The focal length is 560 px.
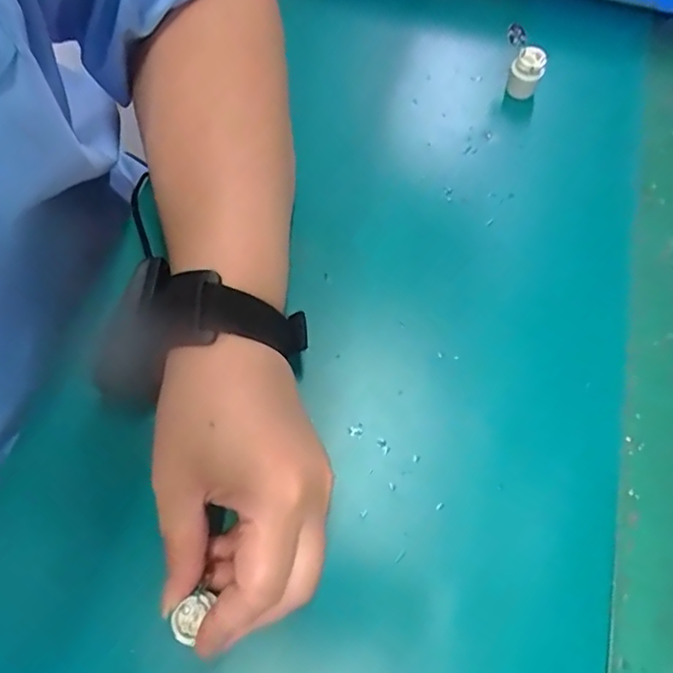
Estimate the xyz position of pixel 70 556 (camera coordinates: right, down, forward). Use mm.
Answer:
(-131, 108, 275)

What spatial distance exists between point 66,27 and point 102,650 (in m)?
0.303

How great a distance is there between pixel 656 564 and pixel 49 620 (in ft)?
0.959

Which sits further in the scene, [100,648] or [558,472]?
[558,472]

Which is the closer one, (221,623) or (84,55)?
(221,623)

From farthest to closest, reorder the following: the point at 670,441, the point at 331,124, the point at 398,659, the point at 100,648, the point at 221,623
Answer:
the point at 331,124 > the point at 398,659 > the point at 670,441 > the point at 100,648 > the point at 221,623

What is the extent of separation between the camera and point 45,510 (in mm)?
276

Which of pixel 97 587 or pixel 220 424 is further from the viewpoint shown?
pixel 97 587

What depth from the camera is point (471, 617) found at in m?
0.333

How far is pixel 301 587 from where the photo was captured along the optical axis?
229 mm

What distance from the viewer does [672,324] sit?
32.0 cm

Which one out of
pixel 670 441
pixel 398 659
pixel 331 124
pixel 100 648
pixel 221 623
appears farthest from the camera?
pixel 331 124

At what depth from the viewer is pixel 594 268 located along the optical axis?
0.386 meters

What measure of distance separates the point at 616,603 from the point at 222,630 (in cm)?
18.1

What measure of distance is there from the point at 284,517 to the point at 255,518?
1.1 cm

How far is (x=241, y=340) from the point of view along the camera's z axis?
0.250 metres

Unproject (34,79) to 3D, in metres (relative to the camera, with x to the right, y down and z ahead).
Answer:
(-0.115, -0.098, 0.212)

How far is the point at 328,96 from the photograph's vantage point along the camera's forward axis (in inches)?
19.42

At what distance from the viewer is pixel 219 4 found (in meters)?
0.299

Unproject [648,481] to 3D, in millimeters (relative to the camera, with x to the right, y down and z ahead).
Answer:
(160, 74, 285)

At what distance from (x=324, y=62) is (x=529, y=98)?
0.193 m

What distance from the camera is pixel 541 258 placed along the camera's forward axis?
1.393 ft

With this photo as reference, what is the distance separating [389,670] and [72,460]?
22.4 centimetres
